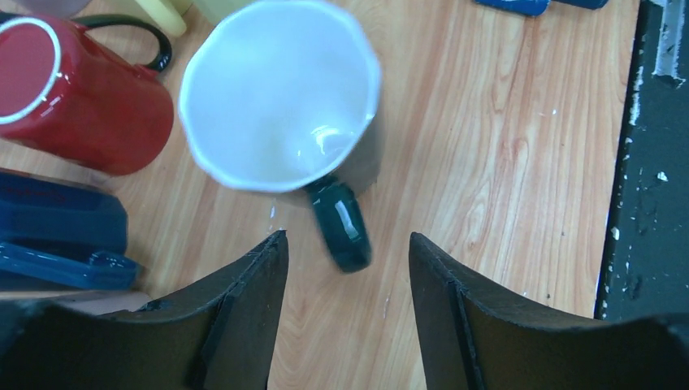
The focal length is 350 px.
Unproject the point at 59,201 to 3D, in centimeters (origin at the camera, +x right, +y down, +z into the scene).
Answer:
(-19.1, 0.2, 22.8)

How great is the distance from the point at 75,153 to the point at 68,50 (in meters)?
0.07

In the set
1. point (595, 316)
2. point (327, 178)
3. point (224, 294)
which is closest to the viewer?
point (224, 294)

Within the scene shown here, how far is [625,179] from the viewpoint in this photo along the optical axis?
21.2cm

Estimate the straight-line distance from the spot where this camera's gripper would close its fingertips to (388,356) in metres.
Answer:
0.11

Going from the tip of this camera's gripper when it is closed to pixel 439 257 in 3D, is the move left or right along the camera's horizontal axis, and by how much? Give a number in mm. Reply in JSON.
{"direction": "right", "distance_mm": 30}

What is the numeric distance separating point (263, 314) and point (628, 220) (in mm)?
218

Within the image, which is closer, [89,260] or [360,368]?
[360,368]

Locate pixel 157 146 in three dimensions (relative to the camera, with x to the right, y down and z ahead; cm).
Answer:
(-15.3, -4.1, 27.5)

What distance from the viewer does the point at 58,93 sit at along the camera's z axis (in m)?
0.20

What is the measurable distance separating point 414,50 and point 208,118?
0.17m

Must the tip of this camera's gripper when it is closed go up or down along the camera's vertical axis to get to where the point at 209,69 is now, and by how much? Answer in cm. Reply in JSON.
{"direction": "up", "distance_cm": 7.2}

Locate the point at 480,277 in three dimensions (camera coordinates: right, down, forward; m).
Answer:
(0.036, 0.022, 0.099)

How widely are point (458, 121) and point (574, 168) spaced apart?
0.08m

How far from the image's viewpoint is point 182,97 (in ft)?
0.47

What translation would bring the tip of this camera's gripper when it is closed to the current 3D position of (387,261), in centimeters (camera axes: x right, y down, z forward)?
(2.5, 2.4, 8.1)

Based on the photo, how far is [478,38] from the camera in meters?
0.25

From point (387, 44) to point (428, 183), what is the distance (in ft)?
0.36

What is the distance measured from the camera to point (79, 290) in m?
0.22

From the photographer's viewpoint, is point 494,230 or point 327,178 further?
point 494,230

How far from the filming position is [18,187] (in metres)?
0.21

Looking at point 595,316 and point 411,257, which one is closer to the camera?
point 411,257

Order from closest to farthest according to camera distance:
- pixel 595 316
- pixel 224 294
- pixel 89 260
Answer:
pixel 224 294, pixel 595 316, pixel 89 260

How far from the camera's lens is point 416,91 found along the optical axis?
249mm

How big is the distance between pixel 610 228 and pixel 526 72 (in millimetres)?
113

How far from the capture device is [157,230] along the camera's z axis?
0.27 m

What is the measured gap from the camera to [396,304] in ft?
0.74
